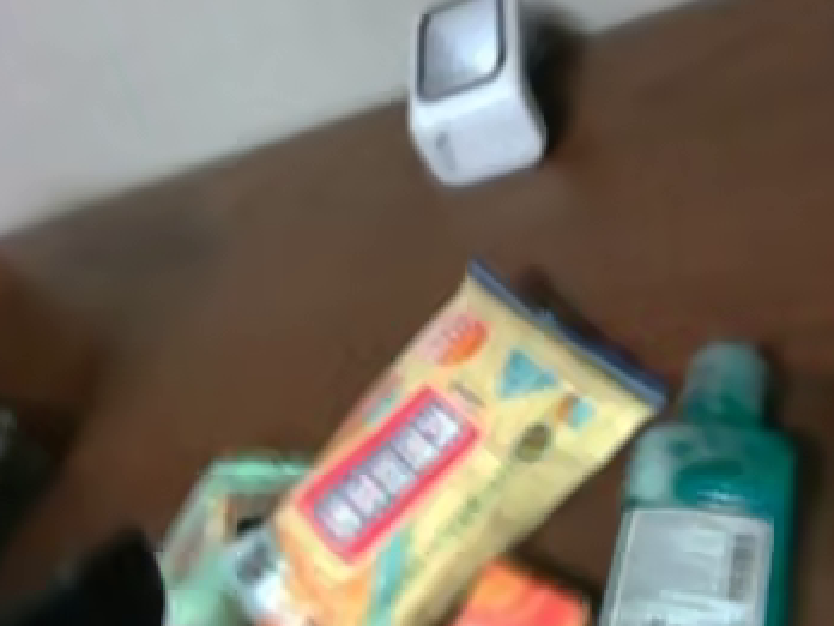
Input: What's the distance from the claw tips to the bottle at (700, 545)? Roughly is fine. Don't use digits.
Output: twenty-one centimetres
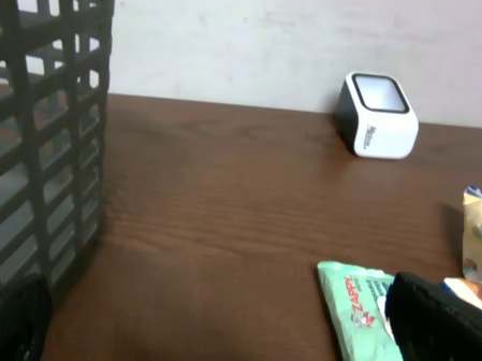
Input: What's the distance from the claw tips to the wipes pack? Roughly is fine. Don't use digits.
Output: twenty-one centimetres
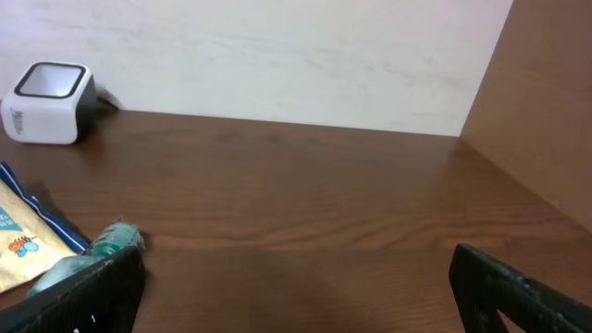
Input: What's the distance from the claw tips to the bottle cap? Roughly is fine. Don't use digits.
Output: twenty-two centimetres
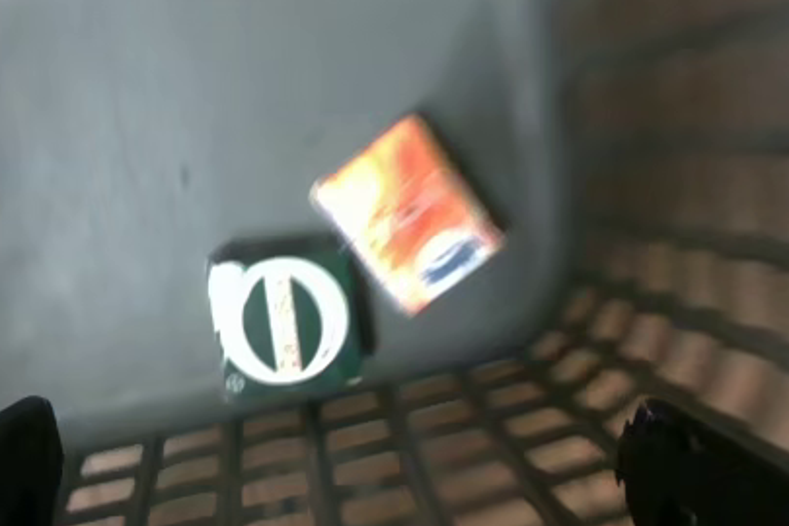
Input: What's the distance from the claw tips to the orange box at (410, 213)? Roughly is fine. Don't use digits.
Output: twenty-one centimetres
